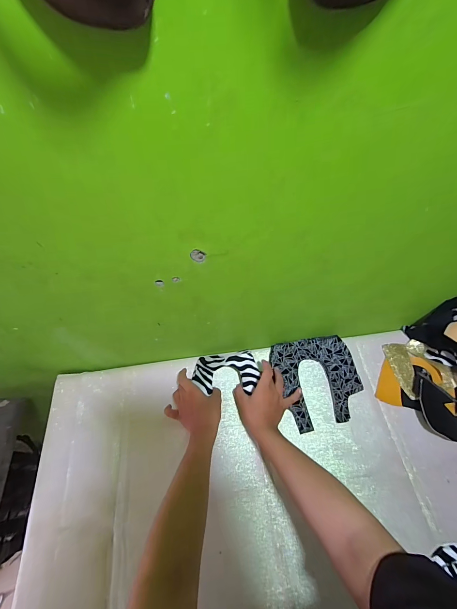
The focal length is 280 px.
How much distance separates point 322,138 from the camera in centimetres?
24.9

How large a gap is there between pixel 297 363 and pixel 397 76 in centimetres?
49.6

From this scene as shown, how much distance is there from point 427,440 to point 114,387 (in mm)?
645

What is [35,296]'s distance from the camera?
39.4cm

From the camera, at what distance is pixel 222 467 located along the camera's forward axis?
53.0cm

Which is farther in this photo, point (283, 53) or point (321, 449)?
point (321, 449)

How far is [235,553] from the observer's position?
0.47 metres

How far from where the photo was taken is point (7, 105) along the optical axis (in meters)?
0.20

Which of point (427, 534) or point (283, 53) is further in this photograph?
point (427, 534)

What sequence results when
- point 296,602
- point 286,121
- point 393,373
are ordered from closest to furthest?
point 286,121, point 296,602, point 393,373

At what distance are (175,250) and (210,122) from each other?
0.509 feet

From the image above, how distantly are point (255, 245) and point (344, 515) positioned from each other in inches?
13.74

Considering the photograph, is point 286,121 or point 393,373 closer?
point 286,121

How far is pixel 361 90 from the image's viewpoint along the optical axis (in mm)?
222

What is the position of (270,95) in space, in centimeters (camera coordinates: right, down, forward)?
(3.3, -16.3, 21.7)

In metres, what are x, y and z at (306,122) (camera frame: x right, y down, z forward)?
(0.066, -0.155, 0.236)

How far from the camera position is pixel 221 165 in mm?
256

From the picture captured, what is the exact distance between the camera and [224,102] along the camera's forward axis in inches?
8.52

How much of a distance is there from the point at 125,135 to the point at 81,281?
0.745ft

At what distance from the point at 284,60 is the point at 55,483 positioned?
703 mm

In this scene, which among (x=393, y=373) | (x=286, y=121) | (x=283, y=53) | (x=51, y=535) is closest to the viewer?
(x=283, y=53)

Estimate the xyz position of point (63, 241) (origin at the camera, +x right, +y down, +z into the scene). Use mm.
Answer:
(-192, -73, 323)

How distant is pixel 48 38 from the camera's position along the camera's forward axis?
0.572ft
